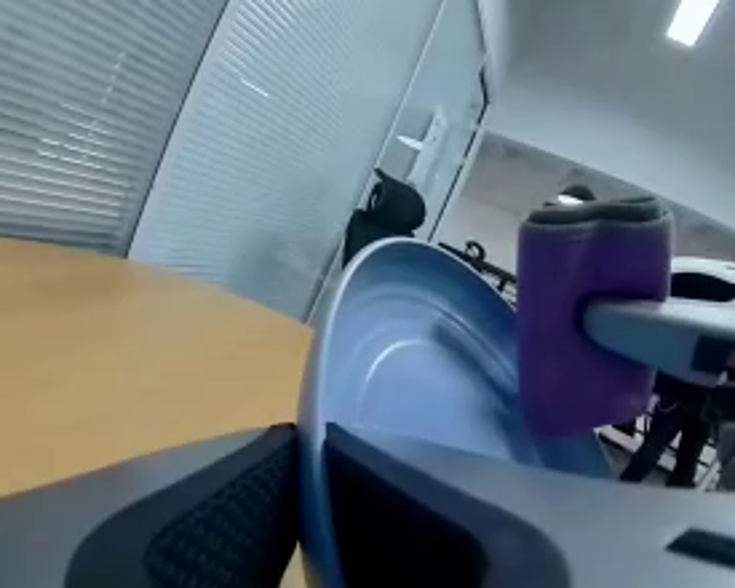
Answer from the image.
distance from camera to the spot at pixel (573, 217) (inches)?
7.9 inches
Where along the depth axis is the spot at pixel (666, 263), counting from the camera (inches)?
7.5 inches
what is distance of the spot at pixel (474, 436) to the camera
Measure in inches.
7.5 inches
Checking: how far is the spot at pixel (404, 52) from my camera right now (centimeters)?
147.7 centimeters
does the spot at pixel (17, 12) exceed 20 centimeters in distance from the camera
Yes
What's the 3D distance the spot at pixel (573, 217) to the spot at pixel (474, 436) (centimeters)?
11.8 centimeters
